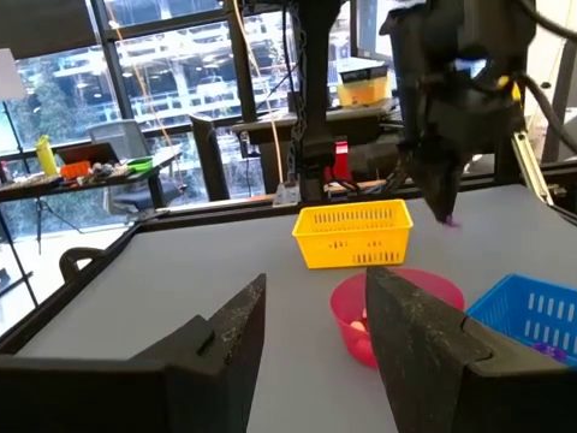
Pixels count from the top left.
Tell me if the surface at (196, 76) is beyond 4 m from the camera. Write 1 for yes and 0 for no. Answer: 0
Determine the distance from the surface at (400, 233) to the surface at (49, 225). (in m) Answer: 3.83 m
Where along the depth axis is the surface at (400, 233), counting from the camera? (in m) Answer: 0.50 m
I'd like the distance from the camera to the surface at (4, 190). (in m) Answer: 2.07 m
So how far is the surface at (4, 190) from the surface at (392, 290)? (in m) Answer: 2.55 m
